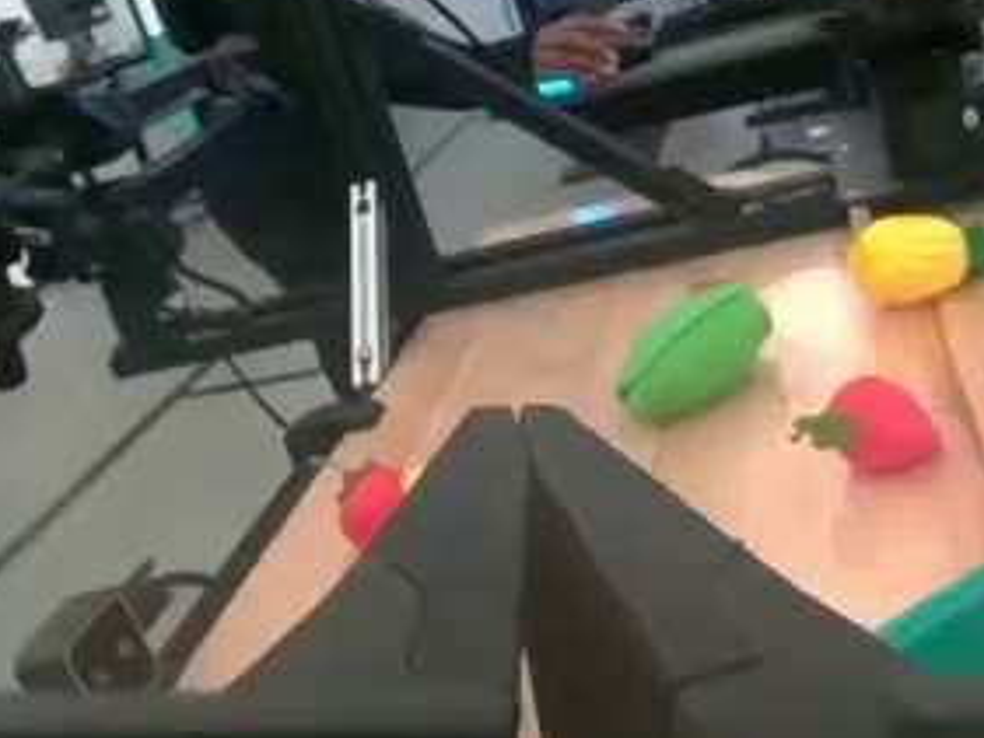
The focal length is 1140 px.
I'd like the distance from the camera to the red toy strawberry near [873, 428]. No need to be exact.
45 centimetres
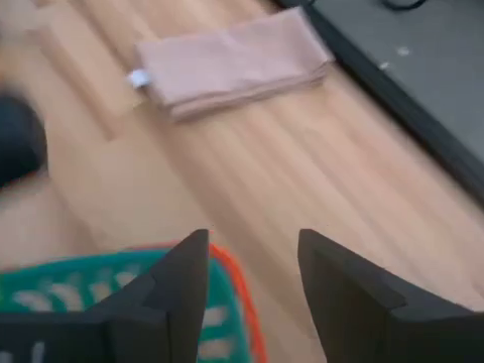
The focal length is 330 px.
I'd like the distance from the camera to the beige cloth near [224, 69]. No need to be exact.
42 centimetres
